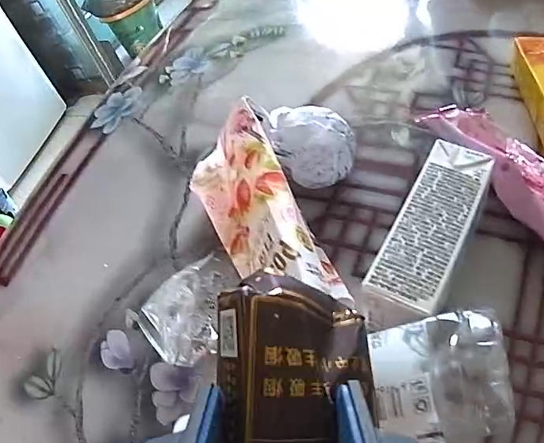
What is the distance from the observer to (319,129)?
0.300m

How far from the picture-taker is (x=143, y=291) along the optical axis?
1.100ft

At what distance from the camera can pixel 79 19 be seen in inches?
66.54

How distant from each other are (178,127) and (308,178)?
0.567 feet

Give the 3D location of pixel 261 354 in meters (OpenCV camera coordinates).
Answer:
(-0.003, 0.031, 0.112)

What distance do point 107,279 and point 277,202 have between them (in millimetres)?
163

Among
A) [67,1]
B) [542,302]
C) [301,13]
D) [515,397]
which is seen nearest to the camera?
[515,397]

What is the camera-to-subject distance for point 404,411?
18.7 cm

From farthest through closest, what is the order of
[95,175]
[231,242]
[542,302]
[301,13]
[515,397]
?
[301,13] → [95,175] → [231,242] → [542,302] → [515,397]

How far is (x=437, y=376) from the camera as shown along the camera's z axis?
0.188 m

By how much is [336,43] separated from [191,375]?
33.7 centimetres

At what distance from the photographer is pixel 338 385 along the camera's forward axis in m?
0.121

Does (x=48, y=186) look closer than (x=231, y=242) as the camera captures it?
No

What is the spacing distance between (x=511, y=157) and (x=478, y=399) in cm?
16.3

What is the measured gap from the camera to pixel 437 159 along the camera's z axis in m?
0.273

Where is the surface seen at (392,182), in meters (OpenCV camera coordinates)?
(0.084, -0.028, 0.336)

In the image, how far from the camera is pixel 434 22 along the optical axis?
44.3cm

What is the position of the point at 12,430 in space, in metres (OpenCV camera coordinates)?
(-0.190, 0.146, 0.294)

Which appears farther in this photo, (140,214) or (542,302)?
(140,214)

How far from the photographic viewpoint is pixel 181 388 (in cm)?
28.4

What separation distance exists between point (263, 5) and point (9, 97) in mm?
1540

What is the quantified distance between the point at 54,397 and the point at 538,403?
12.22 inches
